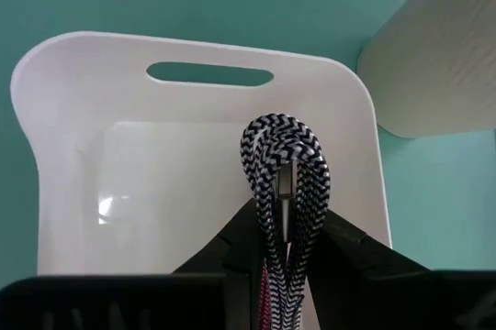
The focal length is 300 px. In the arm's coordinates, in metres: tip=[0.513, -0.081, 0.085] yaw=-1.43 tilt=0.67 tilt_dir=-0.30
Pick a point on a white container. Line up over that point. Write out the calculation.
White container: pixel (133, 134)
Spot straight below the gripper: (231, 221)
Error right in the image ≈ -0.063 m
Error up in the image ≈ 0.050 m
Image right, in the arm's axes = (cos(yaw), sin(yaw)) = (cos(-1.43), sin(-1.43)) = (0.140, -0.990)
Image up, in the arm's axes = (-sin(yaw), cos(yaw)) = (0.990, 0.140)
Move = error right × image right + error up × image up = -0.063 × (0.140, -0.990) + 0.050 × (0.990, 0.140) = (0.041, 0.069) m
Goal = tip + move = (0.513, -0.081) + (0.041, 0.069) = (0.554, -0.012) m
Distance to move = √(0.041² + 0.069²) = 0.080 m
Lined up before moving (within 0.02 m)? 0.080 ≥ 0.02, so no
